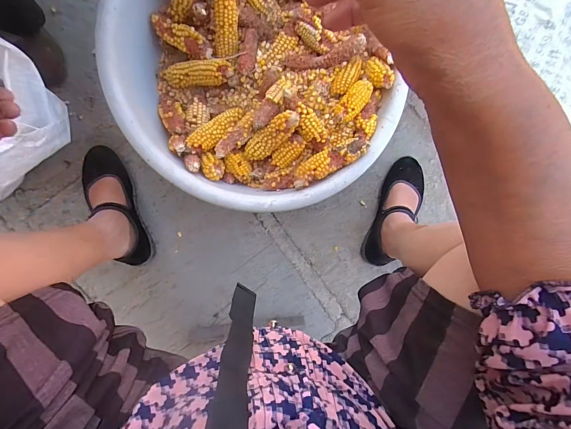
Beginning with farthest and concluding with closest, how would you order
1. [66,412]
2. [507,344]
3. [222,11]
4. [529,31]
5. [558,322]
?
1. [529,31]
2. [222,11]
3. [66,412]
4. [507,344]
5. [558,322]

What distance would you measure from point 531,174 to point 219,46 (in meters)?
0.510

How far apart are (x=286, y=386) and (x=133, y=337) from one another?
0.221m

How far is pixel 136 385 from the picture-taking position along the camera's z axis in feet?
1.093

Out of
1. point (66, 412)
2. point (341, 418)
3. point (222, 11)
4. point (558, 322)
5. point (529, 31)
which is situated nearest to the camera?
point (558, 322)

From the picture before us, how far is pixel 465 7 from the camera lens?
0.134m

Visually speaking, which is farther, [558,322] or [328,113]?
[328,113]

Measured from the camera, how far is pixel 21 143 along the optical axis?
44.7 centimetres

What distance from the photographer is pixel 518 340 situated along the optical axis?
184 mm

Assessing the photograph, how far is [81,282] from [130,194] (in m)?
0.214

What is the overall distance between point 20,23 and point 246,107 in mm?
425

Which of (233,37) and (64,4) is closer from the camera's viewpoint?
(233,37)

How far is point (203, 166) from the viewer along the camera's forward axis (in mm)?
520

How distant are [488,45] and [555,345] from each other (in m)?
0.155

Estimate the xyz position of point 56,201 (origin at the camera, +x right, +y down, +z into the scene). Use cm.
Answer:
(-47.2, -2.7, 63.5)

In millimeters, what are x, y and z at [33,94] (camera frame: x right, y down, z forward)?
(-378, -180, 463)

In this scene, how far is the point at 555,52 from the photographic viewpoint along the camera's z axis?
23.40 inches

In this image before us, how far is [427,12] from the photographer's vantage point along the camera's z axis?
13.9 cm

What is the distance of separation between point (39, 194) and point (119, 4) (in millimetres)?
414

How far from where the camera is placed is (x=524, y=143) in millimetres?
146

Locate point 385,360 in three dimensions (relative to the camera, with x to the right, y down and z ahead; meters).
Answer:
(0.101, 0.149, 0.314)

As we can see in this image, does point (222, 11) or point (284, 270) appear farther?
point (284, 270)

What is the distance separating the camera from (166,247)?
65.4cm
